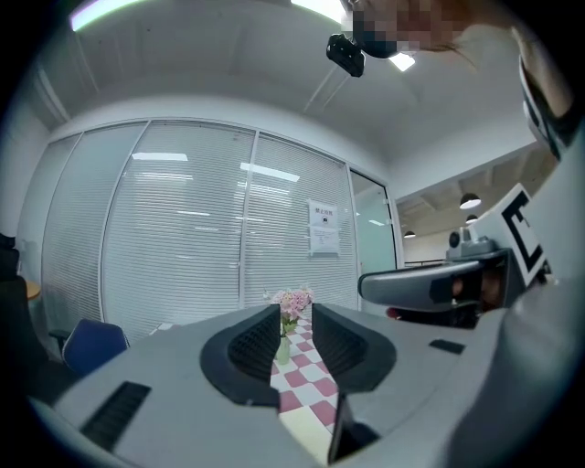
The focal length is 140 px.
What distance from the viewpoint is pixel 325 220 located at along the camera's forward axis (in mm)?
1233

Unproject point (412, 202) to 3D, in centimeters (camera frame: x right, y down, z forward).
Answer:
(442.7, -129.6, 414.8)

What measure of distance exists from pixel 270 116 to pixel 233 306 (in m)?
1.820

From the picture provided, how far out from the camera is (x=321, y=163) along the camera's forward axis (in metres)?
1.371

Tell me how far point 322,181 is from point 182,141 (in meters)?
1.331

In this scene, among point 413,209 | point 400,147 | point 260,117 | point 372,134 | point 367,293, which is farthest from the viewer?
point 413,209

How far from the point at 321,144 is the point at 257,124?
74.4 centimetres

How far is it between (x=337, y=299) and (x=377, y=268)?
0.797 meters

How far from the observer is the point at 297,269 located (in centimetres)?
105.1

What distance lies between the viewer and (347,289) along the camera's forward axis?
4.015 ft

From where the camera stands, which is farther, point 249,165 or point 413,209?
point 413,209

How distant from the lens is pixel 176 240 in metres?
0.736

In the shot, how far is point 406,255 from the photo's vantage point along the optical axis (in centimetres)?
514.4

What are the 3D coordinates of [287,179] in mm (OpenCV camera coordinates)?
(-59, -505, 1156)

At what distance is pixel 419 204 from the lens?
4.162 m

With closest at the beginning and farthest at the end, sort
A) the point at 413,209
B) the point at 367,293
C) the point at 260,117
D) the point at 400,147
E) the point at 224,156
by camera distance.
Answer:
the point at 367,293
the point at 224,156
the point at 260,117
the point at 400,147
the point at 413,209

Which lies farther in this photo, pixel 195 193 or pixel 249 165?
pixel 249 165

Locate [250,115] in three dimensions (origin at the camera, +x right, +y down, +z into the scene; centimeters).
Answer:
(-44.4, -124.9, 111.2)

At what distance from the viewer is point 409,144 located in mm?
1607

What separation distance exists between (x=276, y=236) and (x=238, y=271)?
1.229 feet

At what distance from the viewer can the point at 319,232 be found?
1180mm

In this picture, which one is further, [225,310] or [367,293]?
[225,310]

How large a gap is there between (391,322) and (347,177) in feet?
5.617
